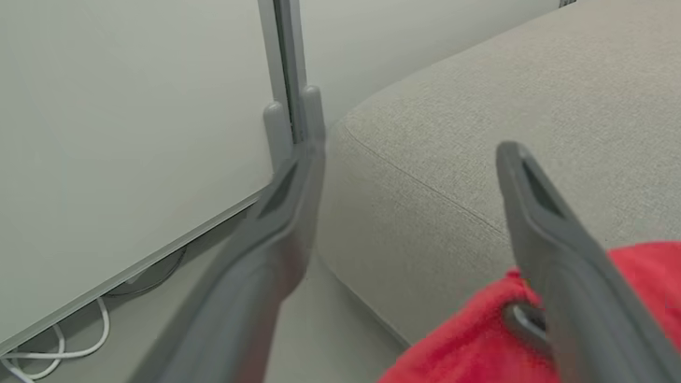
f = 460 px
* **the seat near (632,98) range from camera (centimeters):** 49
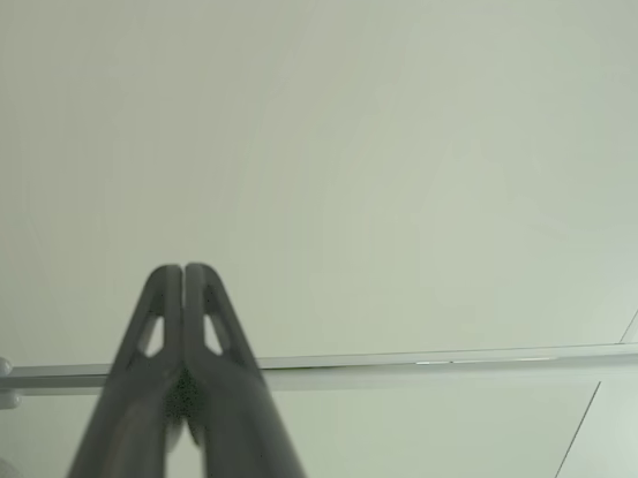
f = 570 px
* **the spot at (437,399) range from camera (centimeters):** 100
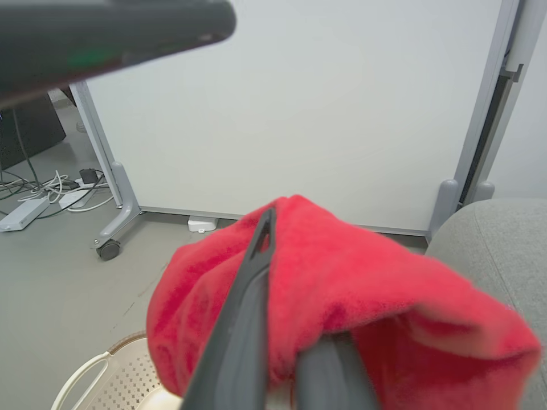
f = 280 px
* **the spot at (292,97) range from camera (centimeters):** 64
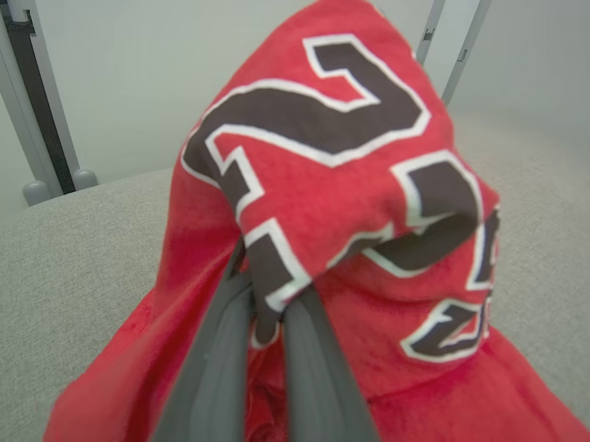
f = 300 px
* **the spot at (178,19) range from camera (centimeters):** 50
